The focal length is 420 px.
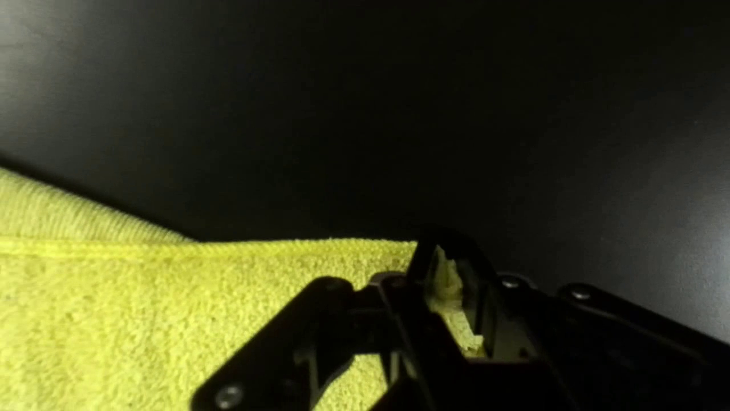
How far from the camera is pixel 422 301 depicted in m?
0.117

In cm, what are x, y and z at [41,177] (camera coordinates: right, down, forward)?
(-11.3, -1.1, 14.6)

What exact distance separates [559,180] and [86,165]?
178mm

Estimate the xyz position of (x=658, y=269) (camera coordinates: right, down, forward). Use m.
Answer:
(0.131, 0.028, 0.187)

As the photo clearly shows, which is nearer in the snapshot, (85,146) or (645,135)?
(85,146)

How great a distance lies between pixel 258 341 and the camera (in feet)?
0.327

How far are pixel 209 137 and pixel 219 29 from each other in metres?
0.036

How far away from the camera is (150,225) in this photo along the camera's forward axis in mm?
153

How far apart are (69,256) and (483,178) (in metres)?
0.155

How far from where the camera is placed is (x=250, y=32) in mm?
141

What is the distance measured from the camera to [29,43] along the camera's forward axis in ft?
0.439

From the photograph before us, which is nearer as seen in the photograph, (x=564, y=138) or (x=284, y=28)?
(x=284, y=28)

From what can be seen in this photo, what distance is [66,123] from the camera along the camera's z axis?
142 mm

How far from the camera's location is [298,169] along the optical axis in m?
0.156

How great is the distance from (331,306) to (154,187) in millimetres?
84

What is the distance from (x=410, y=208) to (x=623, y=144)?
0.295 feet

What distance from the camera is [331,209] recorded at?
0.162 metres

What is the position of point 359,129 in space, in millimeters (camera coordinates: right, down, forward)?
(-3, -29, 155)

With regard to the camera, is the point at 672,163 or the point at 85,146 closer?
the point at 85,146

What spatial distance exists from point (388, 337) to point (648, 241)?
13.5 centimetres

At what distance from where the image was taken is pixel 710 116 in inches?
6.71
